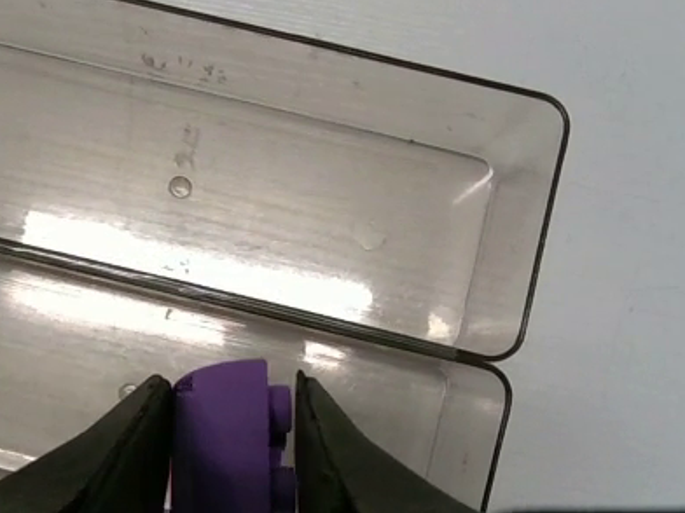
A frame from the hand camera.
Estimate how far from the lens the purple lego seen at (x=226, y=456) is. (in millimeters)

approximately 124 mm

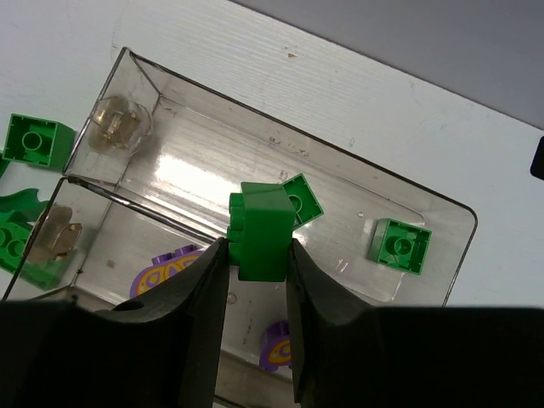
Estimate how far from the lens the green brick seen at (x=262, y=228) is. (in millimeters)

approximately 128 mm

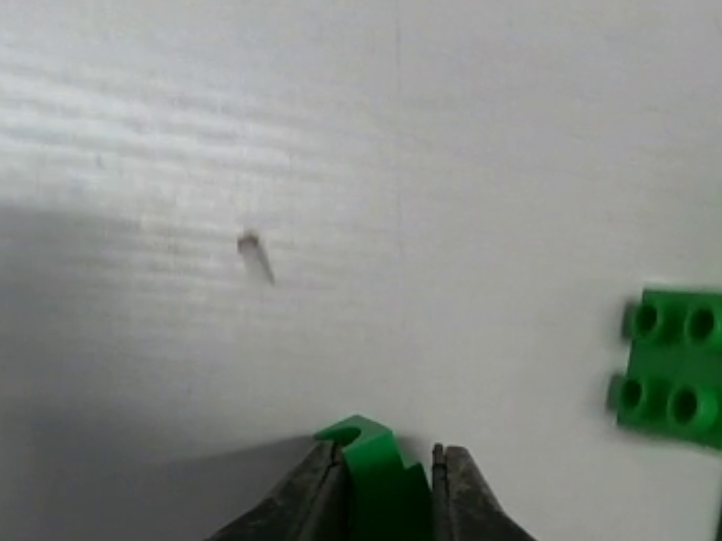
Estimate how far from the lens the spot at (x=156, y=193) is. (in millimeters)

approximately 140 mm

